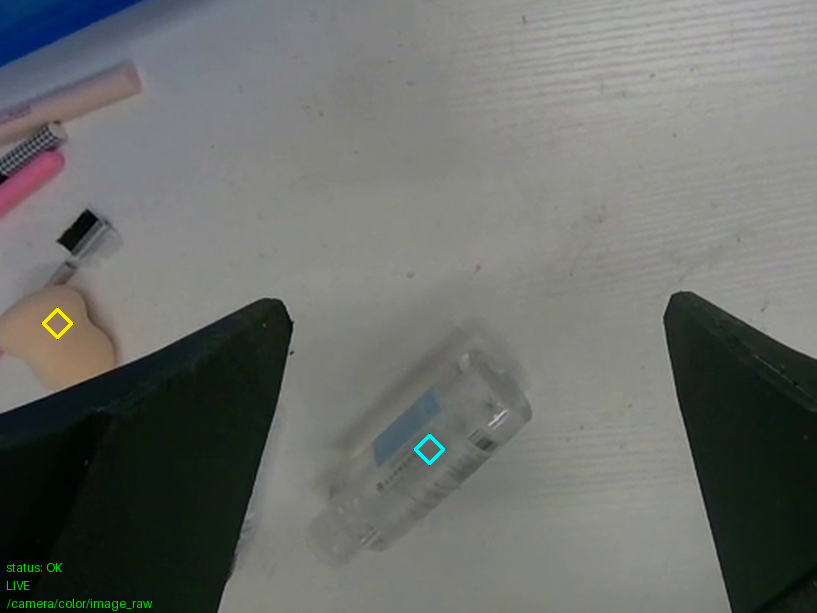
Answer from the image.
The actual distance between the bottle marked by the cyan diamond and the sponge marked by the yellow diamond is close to one hundred eighty-seven millimetres.
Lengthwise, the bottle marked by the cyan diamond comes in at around one hundred twenty-one millimetres.
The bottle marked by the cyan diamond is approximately forty-one millimetres in width.
